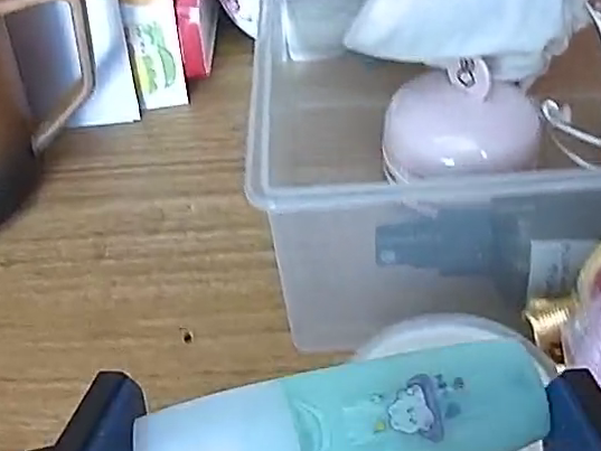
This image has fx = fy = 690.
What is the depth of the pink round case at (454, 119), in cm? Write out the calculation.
Physical size ~ 6.0 cm
Edge pixels: (384, 125), (538, 112)
Apparent size = sqrt((538 - 384)**2 + (125 - 112)**2) = 155 px
Distance from the camera = focal length * physical size / apparent size = 690 * 6.0 / 155 = 26.7 cm
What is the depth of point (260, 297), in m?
0.241
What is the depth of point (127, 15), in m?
0.290
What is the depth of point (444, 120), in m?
0.248
